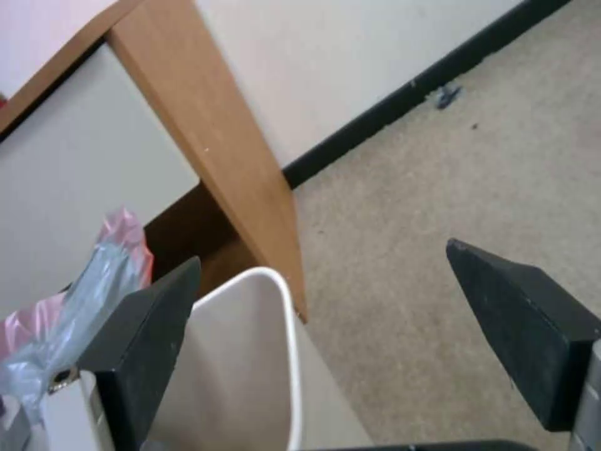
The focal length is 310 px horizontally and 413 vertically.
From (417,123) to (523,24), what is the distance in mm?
283

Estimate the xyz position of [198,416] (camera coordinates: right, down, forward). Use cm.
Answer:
(-11.3, 15.6, 33.4)

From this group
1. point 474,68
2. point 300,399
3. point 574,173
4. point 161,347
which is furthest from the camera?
point 474,68

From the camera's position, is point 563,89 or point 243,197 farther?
point 563,89

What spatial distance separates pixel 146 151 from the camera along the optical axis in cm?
36.2

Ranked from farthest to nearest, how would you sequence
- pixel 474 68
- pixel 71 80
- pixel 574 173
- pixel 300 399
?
pixel 474 68 > pixel 574 173 > pixel 71 80 > pixel 300 399

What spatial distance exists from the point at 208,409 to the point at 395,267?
354mm

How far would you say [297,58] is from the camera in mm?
666

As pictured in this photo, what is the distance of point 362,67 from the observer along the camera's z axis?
2.276 feet

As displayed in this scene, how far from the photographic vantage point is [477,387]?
1.284 ft

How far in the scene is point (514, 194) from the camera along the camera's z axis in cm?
50.9

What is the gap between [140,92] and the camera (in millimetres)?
335

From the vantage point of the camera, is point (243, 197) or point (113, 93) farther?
point (243, 197)

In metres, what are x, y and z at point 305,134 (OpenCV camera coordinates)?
(0.010, -0.170, 0.755)

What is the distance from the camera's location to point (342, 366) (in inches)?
19.35

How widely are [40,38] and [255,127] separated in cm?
42.8

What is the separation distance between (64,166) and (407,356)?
0.49 m

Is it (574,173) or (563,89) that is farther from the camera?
(563,89)

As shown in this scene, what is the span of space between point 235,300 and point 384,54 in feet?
1.95

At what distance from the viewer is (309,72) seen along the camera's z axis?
68.3 centimetres

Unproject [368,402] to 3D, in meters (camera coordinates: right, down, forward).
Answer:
(0.097, 0.191, 0.443)

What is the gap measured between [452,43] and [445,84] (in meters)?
0.07

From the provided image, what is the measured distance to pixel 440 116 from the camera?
0.69 m
